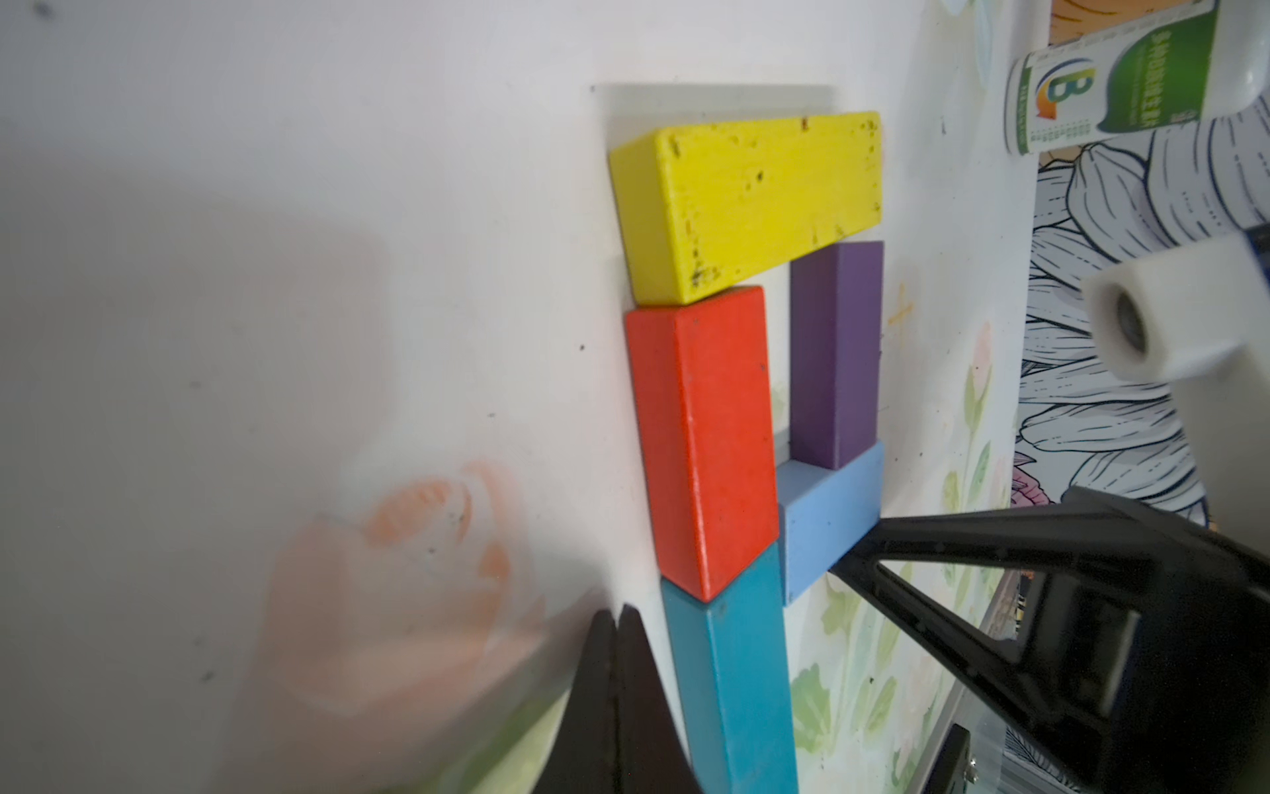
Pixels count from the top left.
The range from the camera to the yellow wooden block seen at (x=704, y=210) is 8 cm.
